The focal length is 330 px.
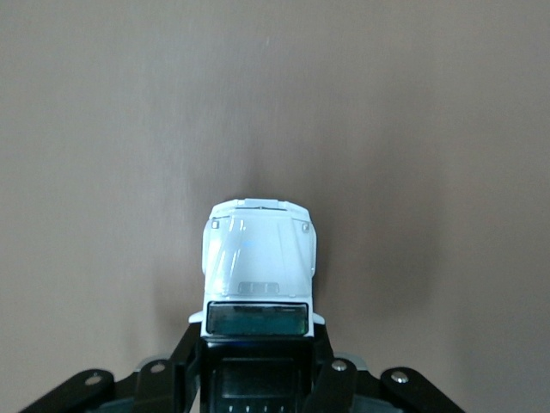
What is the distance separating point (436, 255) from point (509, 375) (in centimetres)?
8.2

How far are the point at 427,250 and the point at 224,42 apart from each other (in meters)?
0.150

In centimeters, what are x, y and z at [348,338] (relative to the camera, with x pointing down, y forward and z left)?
(6.9, 17.8, -3.8)

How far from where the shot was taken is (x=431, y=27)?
0.558 ft

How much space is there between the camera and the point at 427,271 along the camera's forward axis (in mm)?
178

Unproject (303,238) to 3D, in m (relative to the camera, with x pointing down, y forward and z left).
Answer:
(0.012, 0.142, -0.011)

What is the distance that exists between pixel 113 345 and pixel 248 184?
108 millimetres

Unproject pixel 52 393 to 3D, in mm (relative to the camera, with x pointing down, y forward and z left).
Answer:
(56, 101, 69)

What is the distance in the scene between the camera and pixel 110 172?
0.541 feet

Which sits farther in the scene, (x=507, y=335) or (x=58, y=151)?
(x=507, y=335)

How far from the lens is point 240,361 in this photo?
0.126 metres

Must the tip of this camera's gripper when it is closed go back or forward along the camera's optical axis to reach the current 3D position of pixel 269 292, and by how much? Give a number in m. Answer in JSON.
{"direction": "back", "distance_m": 0.028}

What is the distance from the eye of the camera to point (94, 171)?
0.164 metres

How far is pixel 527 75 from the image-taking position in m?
0.174

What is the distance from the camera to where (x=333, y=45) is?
168 millimetres

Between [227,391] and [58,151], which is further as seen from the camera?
[58,151]

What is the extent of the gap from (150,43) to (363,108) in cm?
11.1

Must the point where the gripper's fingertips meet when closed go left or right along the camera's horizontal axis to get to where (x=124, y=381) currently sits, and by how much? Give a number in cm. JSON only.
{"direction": "left", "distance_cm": 4.3}

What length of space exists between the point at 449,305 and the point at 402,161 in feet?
0.271

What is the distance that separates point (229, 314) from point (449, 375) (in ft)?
0.442

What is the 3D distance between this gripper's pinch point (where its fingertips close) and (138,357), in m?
0.064

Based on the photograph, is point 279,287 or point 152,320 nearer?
point 279,287

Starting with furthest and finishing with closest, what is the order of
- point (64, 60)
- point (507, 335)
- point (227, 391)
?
1. point (507, 335)
2. point (64, 60)
3. point (227, 391)

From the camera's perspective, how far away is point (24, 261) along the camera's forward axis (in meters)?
0.165

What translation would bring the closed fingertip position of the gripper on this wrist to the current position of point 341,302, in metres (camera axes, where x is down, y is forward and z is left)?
(-0.013, 0.012, -0.044)

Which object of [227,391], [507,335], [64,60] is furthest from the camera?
[507,335]

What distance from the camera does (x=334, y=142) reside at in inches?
6.73
